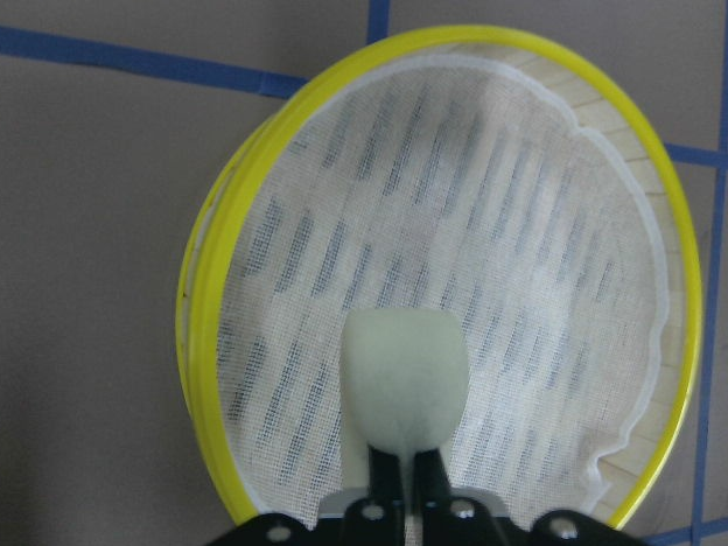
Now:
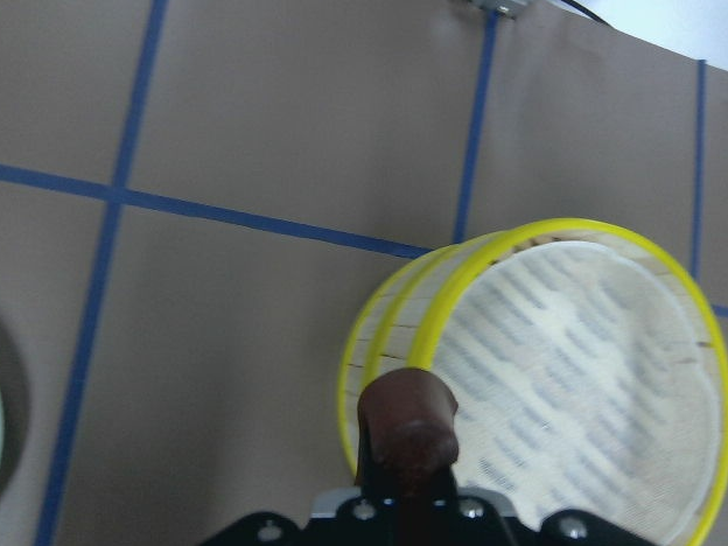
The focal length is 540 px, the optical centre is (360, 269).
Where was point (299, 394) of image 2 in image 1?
[102, 358]
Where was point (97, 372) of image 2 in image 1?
out of view
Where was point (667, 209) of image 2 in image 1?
[694, 13]
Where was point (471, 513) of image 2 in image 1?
on the gripper
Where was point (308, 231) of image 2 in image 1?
[81, 51]
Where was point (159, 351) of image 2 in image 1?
out of view
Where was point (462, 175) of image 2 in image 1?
out of view
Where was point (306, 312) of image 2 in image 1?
[96, 207]
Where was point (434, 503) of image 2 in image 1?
on the gripper
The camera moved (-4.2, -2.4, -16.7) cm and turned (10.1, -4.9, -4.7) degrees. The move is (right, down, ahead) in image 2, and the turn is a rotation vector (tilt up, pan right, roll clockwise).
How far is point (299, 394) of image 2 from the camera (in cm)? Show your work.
Same point in image 1: (102, 358)
Lens distortion: small
Corrected for the turn = (102, 358) rotated by (-10.1, 4.9, 4.7) degrees = (137, 434)
Disparity in x = 137 − 299 = -162 px
Pixels from centre = 137 − 360 = -223 px
Depth = (focal length × move right − pixels from centre × move ahead) ÷ disparity = (540 × (-4.2) − (-223) × (-16.7)) ÷ (-162) = (-2268 − 3724.1) ÷ (-162) = -5992.1 ÷ (-162) = 37.0 cm
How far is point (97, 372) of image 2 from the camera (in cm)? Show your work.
Same point in image 1: out of view, so can't triangulate
Depth by eye ≈ 33.3 cm
